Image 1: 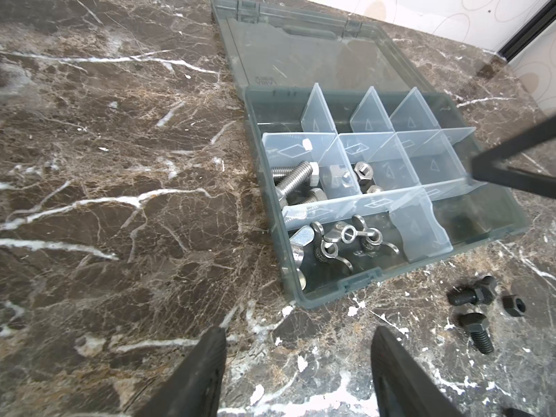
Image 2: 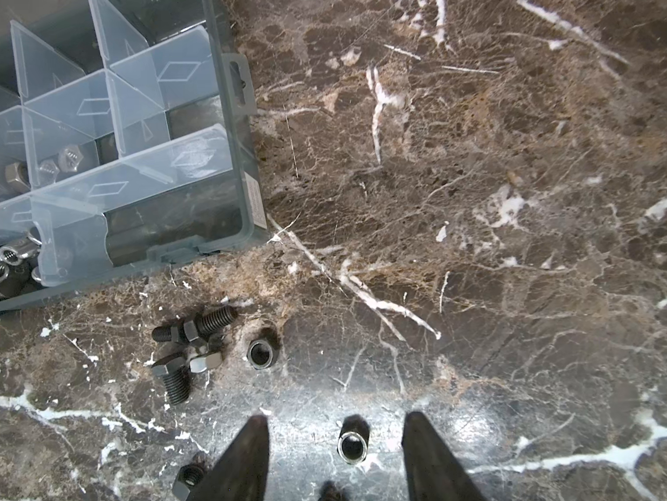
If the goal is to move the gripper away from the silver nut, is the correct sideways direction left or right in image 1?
left

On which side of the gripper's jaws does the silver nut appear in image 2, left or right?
left

